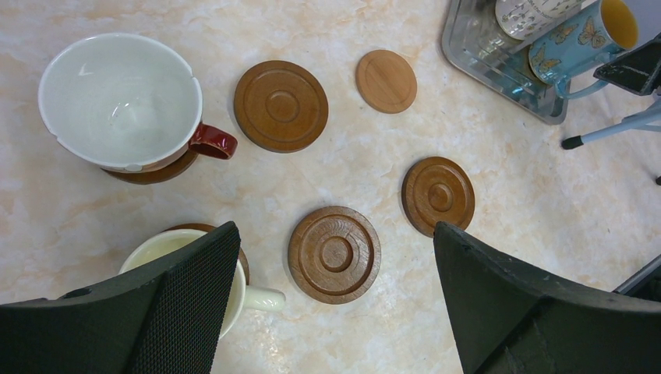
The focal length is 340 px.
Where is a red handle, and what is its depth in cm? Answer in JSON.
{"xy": [212, 143], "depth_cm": 28.8}
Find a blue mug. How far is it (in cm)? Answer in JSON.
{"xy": [584, 43], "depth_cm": 47.2}
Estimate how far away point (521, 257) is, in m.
0.48
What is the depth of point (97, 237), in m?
0.31
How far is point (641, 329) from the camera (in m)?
0.05
